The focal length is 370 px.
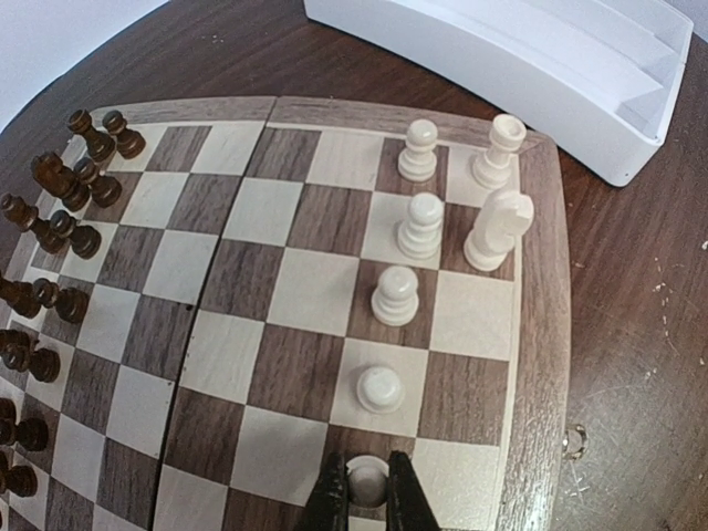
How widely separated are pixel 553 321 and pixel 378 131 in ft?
0.367

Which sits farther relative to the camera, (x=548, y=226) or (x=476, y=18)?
(x=476, y=18)

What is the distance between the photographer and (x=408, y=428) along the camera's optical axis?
0.117 metres

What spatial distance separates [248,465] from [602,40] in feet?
1.271

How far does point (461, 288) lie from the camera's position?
13.4 centimetres

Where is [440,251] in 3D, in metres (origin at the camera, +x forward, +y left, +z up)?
(0.140, -0.029, 0.009)

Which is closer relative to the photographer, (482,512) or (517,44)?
(482,512)

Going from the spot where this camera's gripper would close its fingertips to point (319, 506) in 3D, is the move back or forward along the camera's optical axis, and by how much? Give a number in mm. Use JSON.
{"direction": "back", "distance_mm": 26}

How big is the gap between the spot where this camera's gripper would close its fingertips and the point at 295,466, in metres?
0.033

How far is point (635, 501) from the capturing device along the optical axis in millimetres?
118

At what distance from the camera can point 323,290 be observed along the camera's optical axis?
5.32 inches

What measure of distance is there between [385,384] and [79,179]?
0.536ft

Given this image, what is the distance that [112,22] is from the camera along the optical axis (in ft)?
0.908

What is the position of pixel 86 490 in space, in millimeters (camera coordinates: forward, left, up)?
(106, 114, -88)

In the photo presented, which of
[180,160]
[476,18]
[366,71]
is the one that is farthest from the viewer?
[476,18]

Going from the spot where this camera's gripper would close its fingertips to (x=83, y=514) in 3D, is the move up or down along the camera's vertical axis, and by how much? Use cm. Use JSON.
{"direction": "down", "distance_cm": 4.6}

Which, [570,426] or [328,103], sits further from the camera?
[328,103]

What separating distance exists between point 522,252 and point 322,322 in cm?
8.2

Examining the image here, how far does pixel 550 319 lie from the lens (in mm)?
129

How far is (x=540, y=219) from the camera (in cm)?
14.5

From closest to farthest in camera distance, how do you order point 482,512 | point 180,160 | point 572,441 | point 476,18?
point 482,512, point 572,441, point 180,160, point 476,18

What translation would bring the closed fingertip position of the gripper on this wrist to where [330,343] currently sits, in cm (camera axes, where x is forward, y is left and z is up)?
(3.5, 1.3, 2.9)

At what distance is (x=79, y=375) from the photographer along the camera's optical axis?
0.407ft

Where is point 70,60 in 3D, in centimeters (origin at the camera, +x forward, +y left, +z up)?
(26.7, 31.6, 23.1)

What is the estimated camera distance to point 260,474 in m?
0.111

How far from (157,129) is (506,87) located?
0.647 feet

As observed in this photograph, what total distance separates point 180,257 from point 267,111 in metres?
0.085
